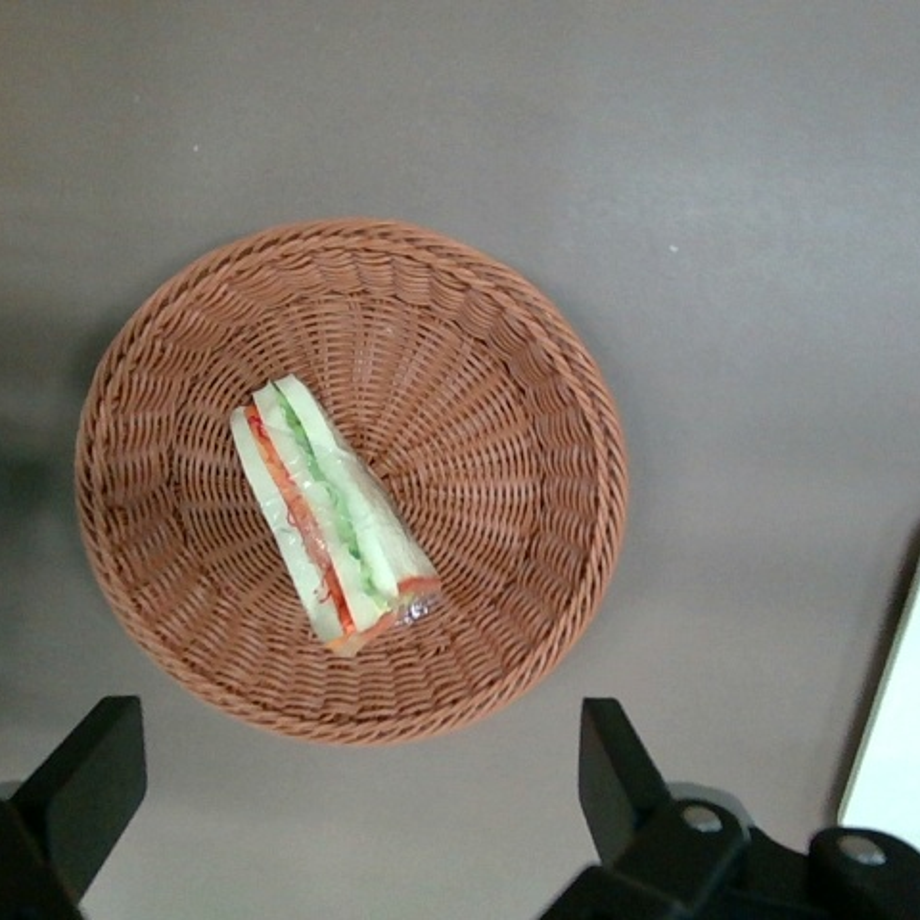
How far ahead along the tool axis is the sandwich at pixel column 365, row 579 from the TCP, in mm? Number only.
175
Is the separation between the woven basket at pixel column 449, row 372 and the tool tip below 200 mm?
No
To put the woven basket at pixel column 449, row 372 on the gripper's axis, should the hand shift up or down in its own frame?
up
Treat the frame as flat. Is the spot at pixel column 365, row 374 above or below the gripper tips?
Above
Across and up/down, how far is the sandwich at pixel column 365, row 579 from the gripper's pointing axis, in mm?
left by 13, then down by 27
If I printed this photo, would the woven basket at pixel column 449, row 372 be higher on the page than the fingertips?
Yes
